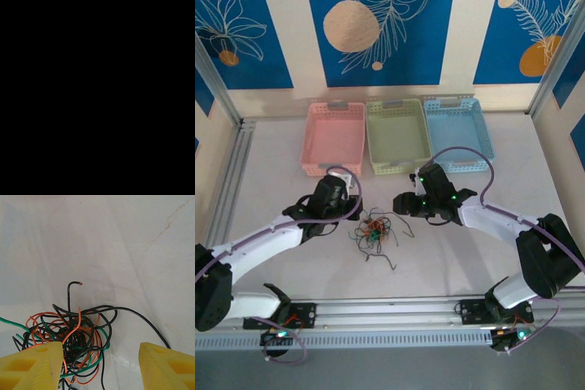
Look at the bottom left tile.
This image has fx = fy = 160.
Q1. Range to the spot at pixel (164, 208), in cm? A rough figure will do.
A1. I'd estimate 16 centimeters.

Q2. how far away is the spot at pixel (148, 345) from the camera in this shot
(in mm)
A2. 84 millimeters, roughly.

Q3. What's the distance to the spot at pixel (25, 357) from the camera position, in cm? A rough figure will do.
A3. Depth: 7 centimeters.

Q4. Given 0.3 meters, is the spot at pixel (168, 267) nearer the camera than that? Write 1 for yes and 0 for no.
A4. 1

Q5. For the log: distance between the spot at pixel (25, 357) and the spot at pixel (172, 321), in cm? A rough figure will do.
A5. Estimated: 13 centimeters.

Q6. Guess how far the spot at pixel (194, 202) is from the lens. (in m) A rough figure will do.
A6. 0.14 meters, roughly.

